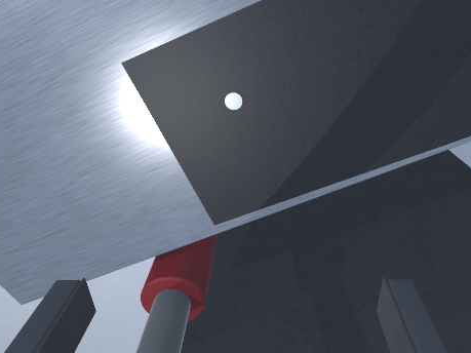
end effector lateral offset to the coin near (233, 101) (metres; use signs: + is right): -0.03
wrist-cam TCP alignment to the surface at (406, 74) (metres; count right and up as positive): (0.16, 0.00)
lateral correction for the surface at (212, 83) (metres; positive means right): -0.05
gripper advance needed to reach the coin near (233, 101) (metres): 0.29
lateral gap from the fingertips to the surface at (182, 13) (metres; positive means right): -0.07
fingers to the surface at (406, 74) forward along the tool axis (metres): 0.30
